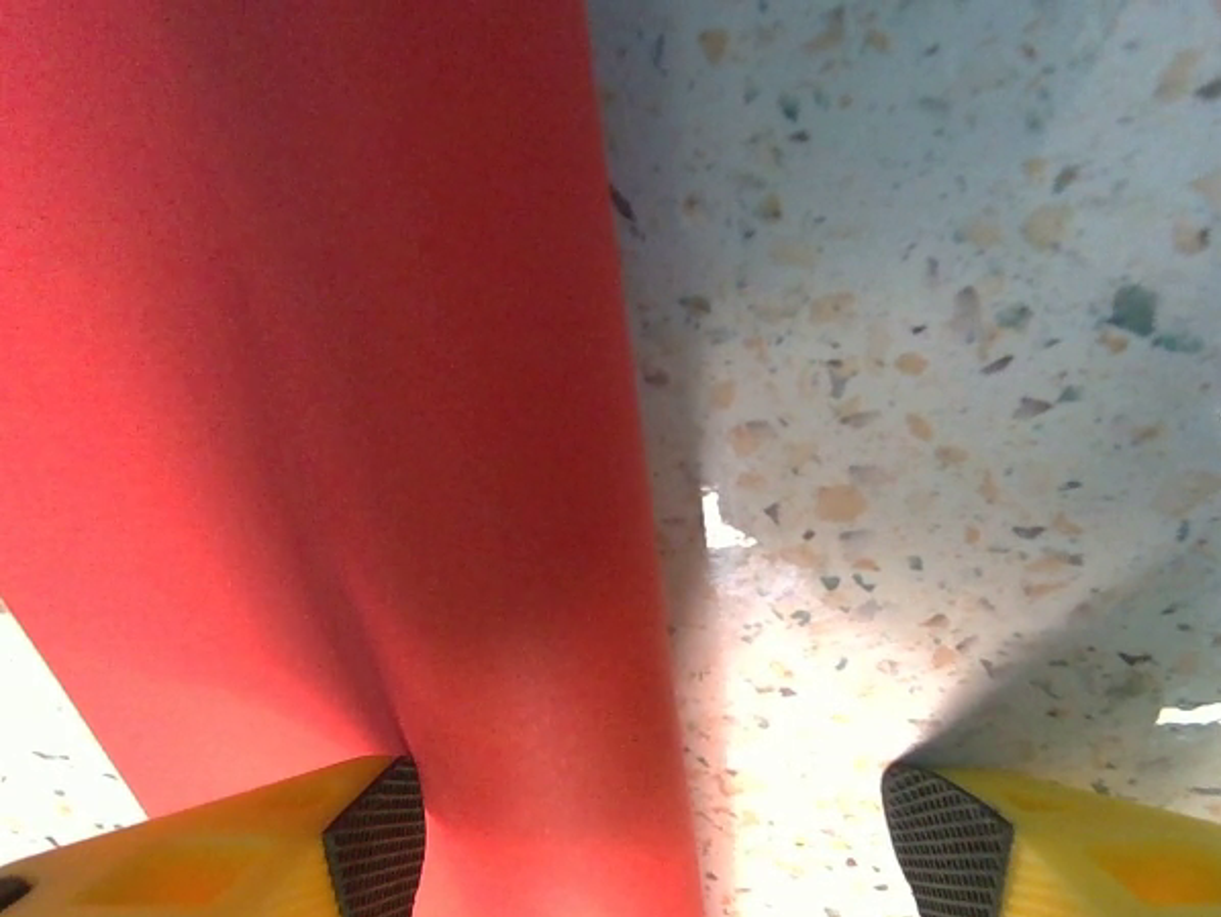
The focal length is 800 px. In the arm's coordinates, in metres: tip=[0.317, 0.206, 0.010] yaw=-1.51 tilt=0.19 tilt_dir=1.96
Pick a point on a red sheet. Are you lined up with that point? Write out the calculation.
Red sheet: pixel (323, 499)
Spot straight below the gripper: (668, 795)
Offset right in the picture ~ -0.034 m
Offset up in the picture ~ 0.037 m
Picture right, in the arm's axes = (cos(yaw), sin(yaw)) = (cos(-1.51), sin(-1.51)) = (0.061, -0.998)
Picture up, in the arm's axes = (-sin(yaw), cos(yaw)) = (0.998, 0.061)
Move = offset right * picture right + offset up * picture up = -0.034 * (0.061, -0.998) + 0.037 * (0.998, 0.061) = (0.035, 0.036) m
Target = tip + move = (0.317, 0.206) + (0.035, 0.036) = (0.352, 0.242) m
Length of the move = sqrt(0.035**2 + 0.036**2) = 0.050 m
Lined up (within 0.02 m)? 0.050 >= 0.02, so no
